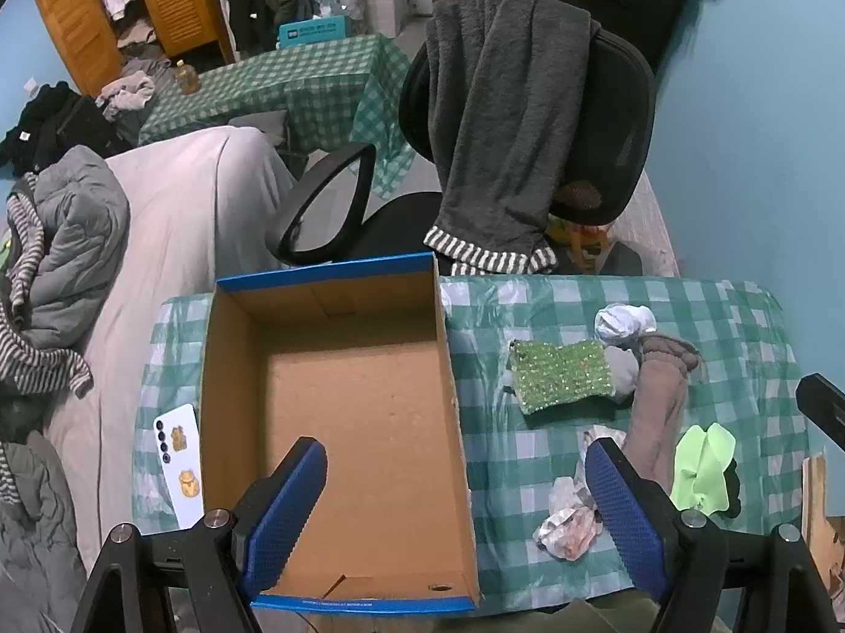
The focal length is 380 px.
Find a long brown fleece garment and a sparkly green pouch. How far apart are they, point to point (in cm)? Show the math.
Long brown fleece garment: at (668, 358), depth ≈ 35.6 cm
Sparkly green pouch: at (553, 374), depth ≈ 38.4 cm
Difference across the image ≈ 12.7 cm
Depth difference = 38.4 − 35.6 = 2.8 cm
Total distance = √(difference across the image² + depth difference²) = √(12.7² + 2.8²) = 13.0 cm
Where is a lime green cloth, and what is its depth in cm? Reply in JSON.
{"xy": [702, 457], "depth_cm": 35.7}
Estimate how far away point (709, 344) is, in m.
0.439
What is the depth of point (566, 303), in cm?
44.8
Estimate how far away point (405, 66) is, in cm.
140.7
